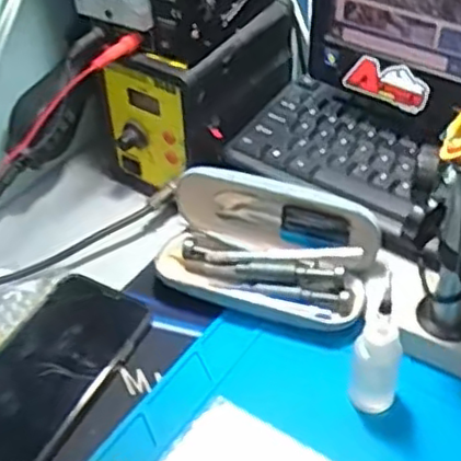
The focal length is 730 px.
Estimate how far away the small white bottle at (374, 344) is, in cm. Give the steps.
Edges: (387, 272), (367, 415)
True span ≈ 9.1 cm
Apparent span = √((387 - 367)² + (415 - 272)²) = 144 px
Depth = focal length × true span / apparent span = 730 × 9.1 / 144 = 46.1 cm
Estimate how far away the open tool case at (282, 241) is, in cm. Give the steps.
Edges: (156, 256), (365, 311)
True span ≈ 16.4 cm
Apparent span = √((365 - 156)² + (311 - 256)²) = 216 px
Depth = focal length × true span / apparent span = 730 × 16.4 / 216 = 55.4 cm
